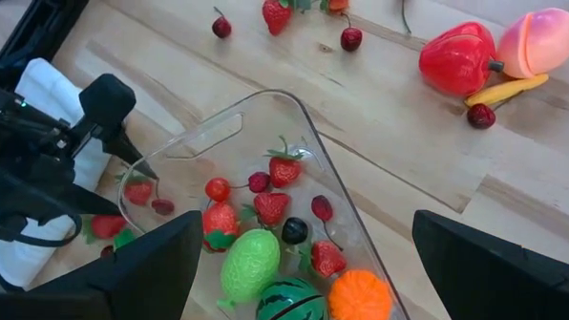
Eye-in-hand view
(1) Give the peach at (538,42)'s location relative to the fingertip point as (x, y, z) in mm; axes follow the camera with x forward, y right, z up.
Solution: [138, 191, 120]
